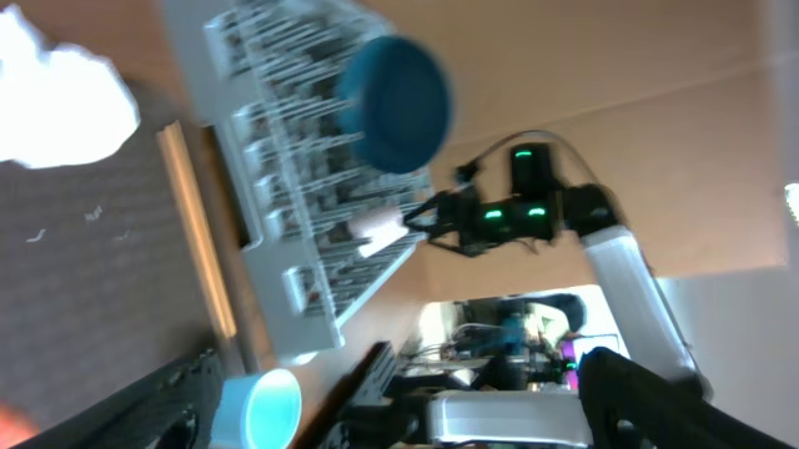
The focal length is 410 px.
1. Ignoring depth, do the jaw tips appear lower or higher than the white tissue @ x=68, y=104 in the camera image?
lower
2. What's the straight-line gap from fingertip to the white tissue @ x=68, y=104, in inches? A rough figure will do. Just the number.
14
